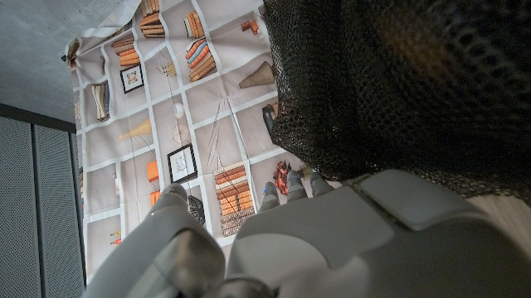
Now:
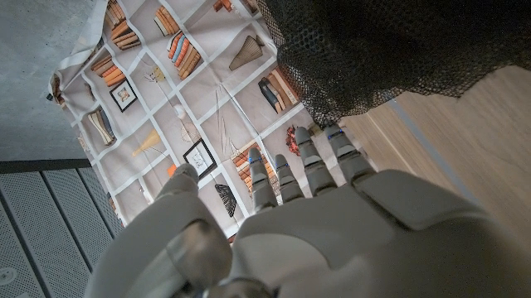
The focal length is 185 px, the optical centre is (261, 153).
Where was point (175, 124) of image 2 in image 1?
[170, 121]
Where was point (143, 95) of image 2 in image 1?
[149, 84]
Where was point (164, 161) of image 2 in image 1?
[147, 154]
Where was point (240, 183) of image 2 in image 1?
[214, 202]
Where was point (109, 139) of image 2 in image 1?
[102, 115]
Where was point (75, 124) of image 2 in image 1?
[76, 90]
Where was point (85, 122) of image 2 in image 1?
[86, 91]
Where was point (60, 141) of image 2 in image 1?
[62, 102]
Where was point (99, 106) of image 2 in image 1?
[106, 81]
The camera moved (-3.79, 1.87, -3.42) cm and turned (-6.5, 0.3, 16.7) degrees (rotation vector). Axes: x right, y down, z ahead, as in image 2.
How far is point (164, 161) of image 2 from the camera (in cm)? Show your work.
In image 1: (147, 154)
Lens distortion: small
Corrected for the turn = (147, 154) rotated by (6.5, -0.3, -16.7) degrees = (148, 166)
Disparity in x = 148 - 164 = -16 px
Pixels from centre = 148 - 261 = -113 px
Depth = (focal length · move right - pixels from centre · move ahead) / disparity = (185 · (-3.79) - (-113) · (-3.42)) / (-16) = (-701.15 - 386.46) / (-16) = -1087.61 / (-16) = 68.0 cm
